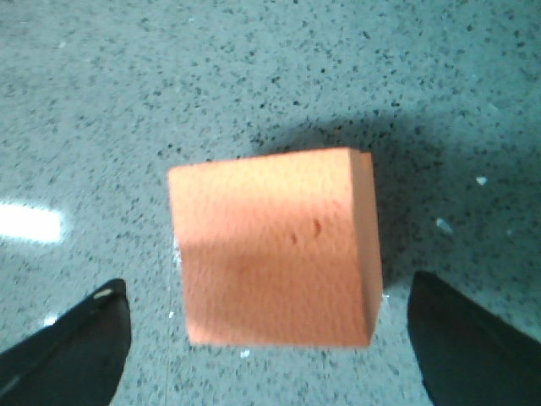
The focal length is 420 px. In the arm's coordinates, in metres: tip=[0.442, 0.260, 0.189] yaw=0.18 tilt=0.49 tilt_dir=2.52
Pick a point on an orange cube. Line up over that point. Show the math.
Orange cube: pixel (276, 230)
Spot straight below the gripper: (289, 298)
Gap right in the picture ≈ -0.003 m
Gap up in the picture ≈ 0.021 m
Picture right, in the arm's axes = (cos(yaw), sin(yaw)) = (cos(0.18), sin(0.18)) = (0.984, 0.179)
Picture up, in the arm's axes = (-sin(yaw), cos(yaw)) = (-0.179, 0.984)
Move = gap right × picture right + gap up × picture up = -0.003 × (0.984, 0.179) + 0.021 × (-0.179, 0.984) = (-0.007, 0.020) m
Goal = tip + move = (0.442, 0.260) + (-0.007, 0.020) = (0.435, 0.280) m
Distance to move = √((-0.007)² + 0.020²) = 0.021 m
Already lined up (within 0.02 m)? 0.021 ≥ 0.02, so no
